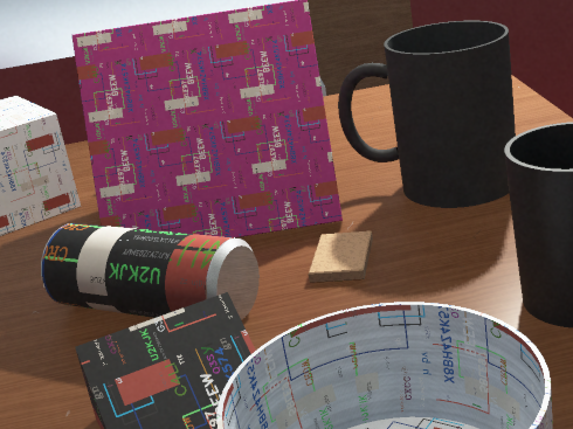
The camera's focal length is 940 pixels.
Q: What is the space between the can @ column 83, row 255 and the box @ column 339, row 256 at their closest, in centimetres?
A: 3.5 cm.
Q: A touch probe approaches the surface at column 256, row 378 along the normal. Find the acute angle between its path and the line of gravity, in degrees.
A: 89 degrees.
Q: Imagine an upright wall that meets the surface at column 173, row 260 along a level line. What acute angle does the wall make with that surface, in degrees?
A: 53 degrees.
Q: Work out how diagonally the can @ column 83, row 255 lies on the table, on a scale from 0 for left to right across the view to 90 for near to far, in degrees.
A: 29 degrees.
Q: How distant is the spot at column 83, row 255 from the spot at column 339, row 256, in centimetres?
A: 16.0 cm.
